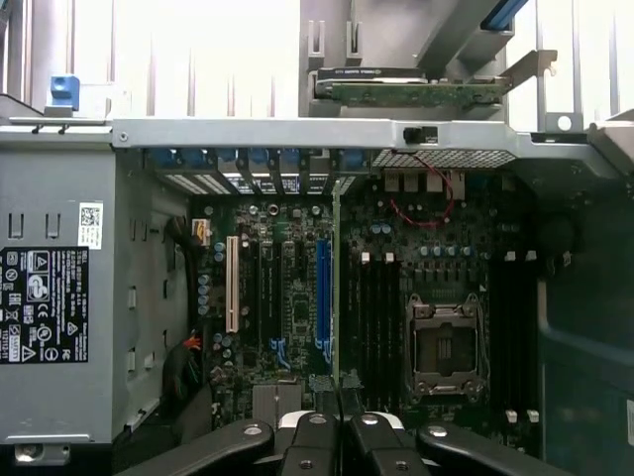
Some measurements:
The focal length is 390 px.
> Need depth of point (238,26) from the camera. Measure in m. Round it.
Maybe 0.39 m.
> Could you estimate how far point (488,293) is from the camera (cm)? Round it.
It's roughly 37 cm from the lens.
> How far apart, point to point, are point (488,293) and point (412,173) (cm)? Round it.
Approximately 14 cm.
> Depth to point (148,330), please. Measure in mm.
It's roughly 268 mm from the lens.
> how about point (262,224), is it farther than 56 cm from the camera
no
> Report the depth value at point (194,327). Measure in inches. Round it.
It's about 13 in away.
